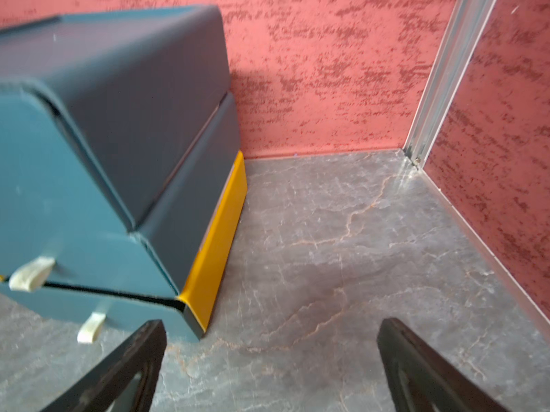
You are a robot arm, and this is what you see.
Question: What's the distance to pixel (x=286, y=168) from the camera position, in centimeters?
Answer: 41.7

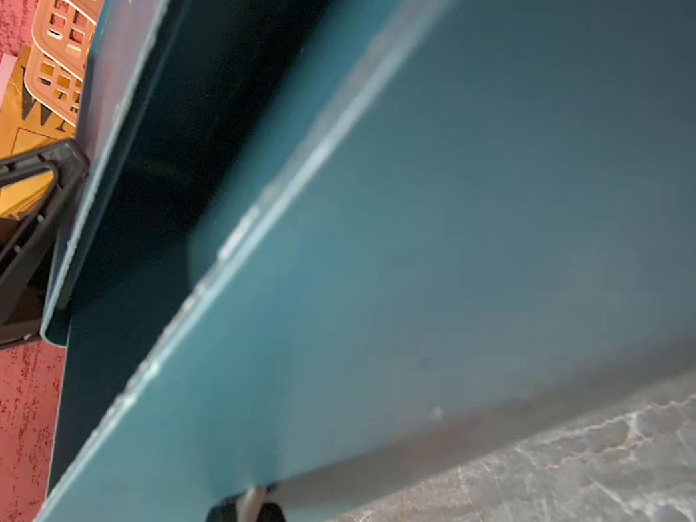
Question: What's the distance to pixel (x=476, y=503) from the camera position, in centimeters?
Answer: 26.2

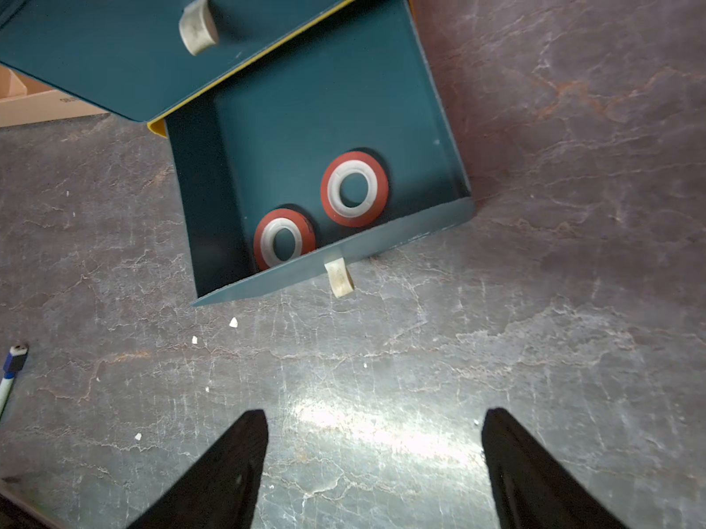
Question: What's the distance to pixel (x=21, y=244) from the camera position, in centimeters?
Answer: 41.1

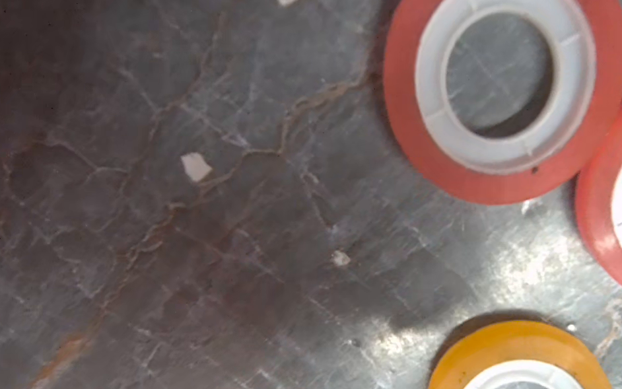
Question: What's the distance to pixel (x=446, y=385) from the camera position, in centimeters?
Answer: 11.5

